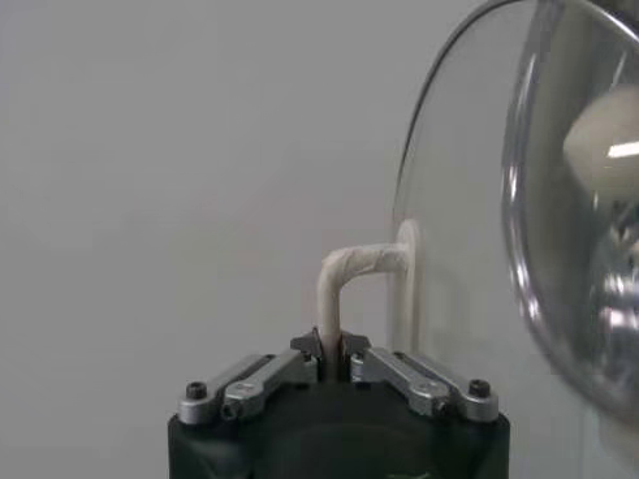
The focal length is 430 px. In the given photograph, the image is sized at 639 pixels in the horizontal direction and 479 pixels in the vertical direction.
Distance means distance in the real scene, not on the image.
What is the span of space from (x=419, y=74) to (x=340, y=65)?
4.12 inches

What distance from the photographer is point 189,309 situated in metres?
0.573

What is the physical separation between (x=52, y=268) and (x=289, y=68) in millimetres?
423

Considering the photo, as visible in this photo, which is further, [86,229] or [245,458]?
[86,229]

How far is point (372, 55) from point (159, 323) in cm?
45.7

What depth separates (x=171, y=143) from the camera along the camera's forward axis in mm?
564

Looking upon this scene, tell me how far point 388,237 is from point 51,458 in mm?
559

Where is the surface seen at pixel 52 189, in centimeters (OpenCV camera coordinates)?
(-36.6, -6.9, 56.9)

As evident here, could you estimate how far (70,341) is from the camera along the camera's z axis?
575 mm

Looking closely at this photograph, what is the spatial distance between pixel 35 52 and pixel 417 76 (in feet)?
1.687

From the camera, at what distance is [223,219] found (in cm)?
56.9

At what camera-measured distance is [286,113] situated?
0.565 meters

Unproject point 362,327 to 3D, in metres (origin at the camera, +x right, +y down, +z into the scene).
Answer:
(0.058, 0.120, 0.586)

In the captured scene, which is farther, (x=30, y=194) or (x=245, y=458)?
(x=30, y=194)

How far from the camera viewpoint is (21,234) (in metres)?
0.572

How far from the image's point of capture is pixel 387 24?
0.562 meters

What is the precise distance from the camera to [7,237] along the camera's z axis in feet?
1.877

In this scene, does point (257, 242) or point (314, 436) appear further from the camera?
point (257, 242)

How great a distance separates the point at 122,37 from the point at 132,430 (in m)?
0.533

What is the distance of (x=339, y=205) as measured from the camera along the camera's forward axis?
1.876ft

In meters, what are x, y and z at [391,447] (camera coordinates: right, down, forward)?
(0.023, 0.066, 0.136)
